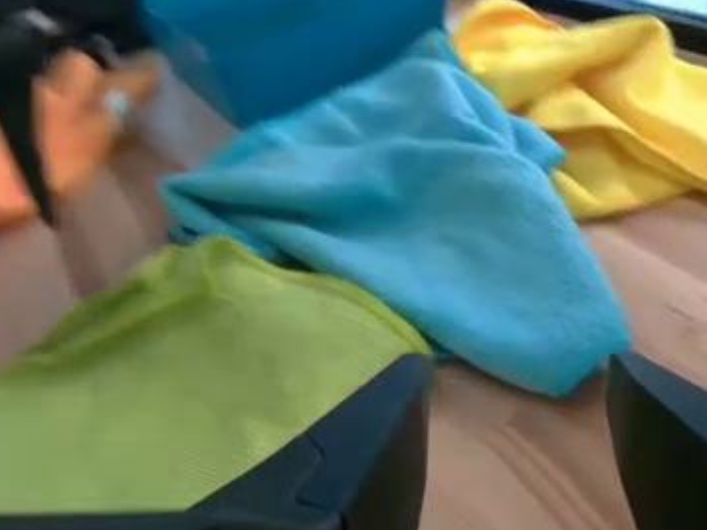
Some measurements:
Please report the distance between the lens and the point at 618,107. 338 millimeters
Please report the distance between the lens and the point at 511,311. 240 millimeters
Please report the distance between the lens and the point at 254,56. 420 millimeters
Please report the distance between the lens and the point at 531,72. 359 millimeters
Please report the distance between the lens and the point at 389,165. 315 millimeters
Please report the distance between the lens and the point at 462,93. 332 millimeters
